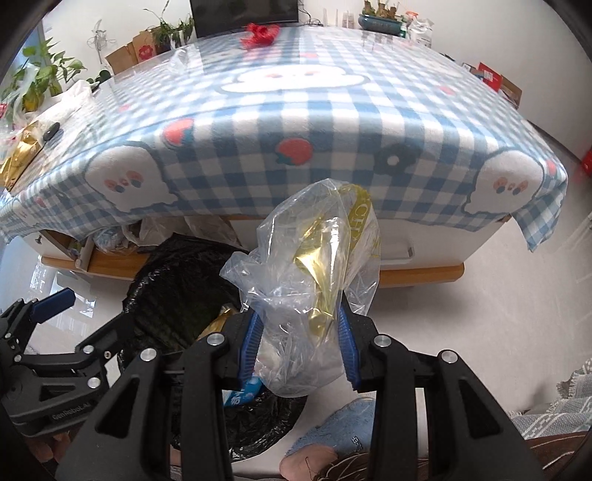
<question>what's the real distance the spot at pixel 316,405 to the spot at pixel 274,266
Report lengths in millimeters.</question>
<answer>around 450 mm</answer>
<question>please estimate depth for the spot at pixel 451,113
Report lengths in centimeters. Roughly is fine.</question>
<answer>around 13 cm</answer>
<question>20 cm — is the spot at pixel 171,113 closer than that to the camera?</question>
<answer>yep</answer>
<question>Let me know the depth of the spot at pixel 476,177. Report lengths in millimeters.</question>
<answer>around 135 mm</answer>
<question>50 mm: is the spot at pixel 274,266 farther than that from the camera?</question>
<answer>yep</answer>
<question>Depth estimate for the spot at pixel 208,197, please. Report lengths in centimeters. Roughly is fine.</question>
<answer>around 17 cm</answer>
